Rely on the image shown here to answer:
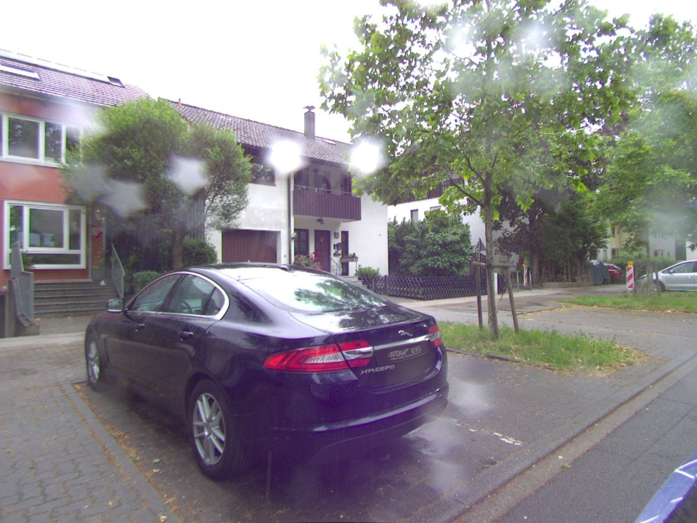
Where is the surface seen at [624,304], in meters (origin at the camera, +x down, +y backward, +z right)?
(1.38, -14.50, 9.13)

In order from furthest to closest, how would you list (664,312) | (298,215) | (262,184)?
(298,215) > (262,184) > (664,312)

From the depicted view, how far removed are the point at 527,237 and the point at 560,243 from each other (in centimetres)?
408

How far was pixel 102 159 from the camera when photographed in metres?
10.1

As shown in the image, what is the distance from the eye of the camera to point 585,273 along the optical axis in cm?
2776

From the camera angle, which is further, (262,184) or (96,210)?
(262,184)

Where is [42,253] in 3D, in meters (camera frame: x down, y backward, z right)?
(-0.25, -13.79, -9.85)

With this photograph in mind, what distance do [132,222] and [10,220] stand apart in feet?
17.1

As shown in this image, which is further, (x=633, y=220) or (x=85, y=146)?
(x=633, y=220)

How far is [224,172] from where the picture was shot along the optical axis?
1296 cm

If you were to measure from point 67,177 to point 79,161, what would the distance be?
452 millimetres

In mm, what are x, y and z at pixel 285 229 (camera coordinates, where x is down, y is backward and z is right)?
(-1231, -17108, -2487)

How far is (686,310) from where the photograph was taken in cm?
1325

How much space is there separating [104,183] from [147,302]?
7.45 metres

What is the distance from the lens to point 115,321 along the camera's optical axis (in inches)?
179

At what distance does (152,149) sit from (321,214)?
28.1 feet

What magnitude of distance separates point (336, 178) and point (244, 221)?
6.10 metres

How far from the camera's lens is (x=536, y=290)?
21251 millimetres

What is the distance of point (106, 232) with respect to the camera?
42.3 feet

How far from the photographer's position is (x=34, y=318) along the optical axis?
9291 millimetres

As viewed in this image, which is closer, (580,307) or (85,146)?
(85,146)

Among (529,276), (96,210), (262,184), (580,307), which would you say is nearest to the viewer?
(96,210)

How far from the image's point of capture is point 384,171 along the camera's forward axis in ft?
23.5
